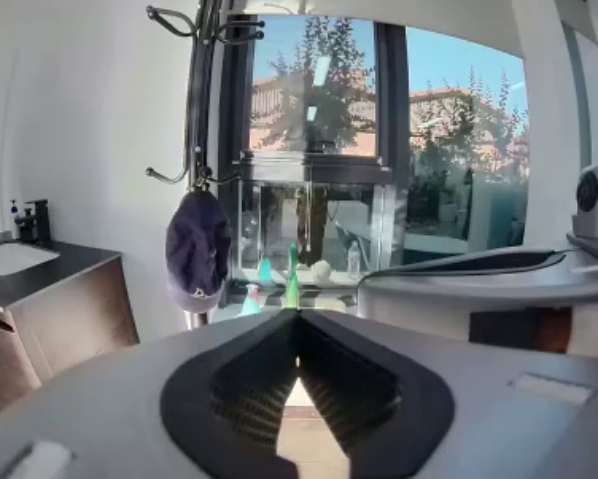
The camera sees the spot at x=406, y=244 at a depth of 44.0 inches.
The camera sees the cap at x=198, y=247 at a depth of 15.7 inches.
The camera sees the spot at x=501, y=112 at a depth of 37.4 inches.
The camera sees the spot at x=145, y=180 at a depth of 27.5 inches.
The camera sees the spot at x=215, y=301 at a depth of 18.9 inches.
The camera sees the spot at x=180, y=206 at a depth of 15.1 inches.
